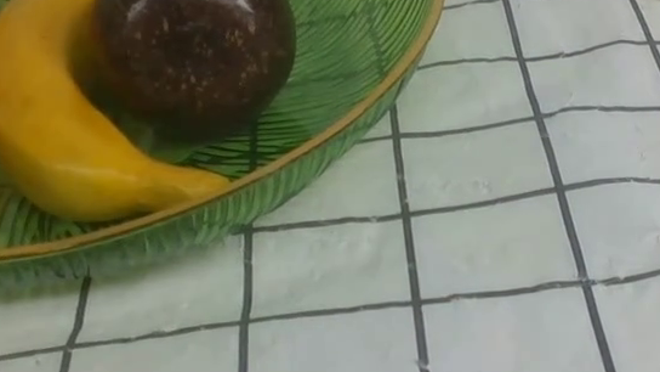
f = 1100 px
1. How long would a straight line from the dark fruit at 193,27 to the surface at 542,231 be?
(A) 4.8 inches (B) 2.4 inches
A
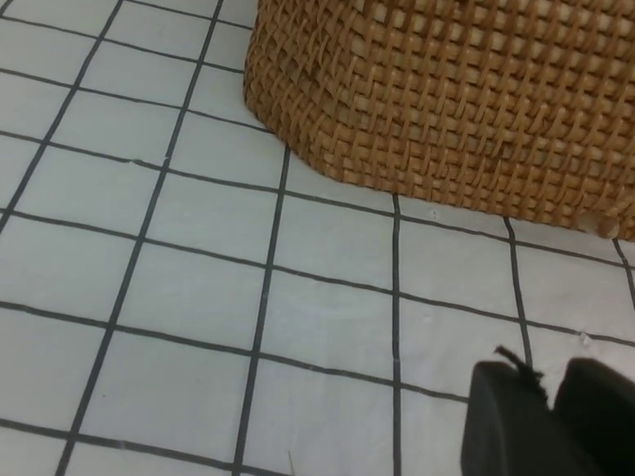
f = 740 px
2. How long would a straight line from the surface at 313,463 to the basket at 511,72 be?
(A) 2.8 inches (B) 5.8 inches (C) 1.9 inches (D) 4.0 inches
B
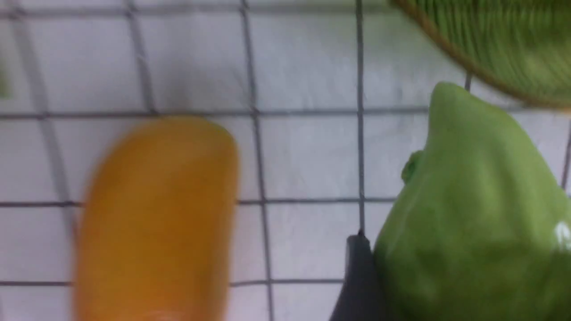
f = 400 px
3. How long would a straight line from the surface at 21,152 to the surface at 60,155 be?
0.7 inches.
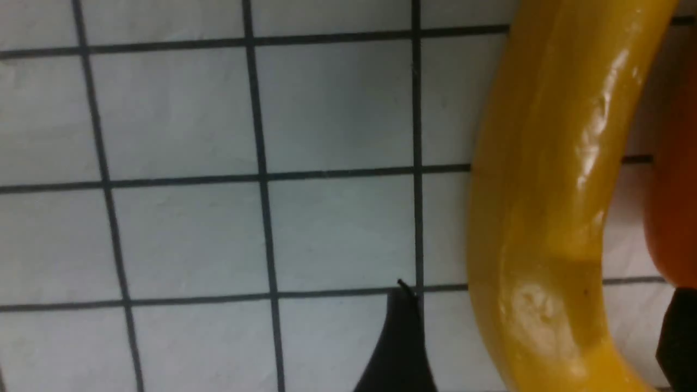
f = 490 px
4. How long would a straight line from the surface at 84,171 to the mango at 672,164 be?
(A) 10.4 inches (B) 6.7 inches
B
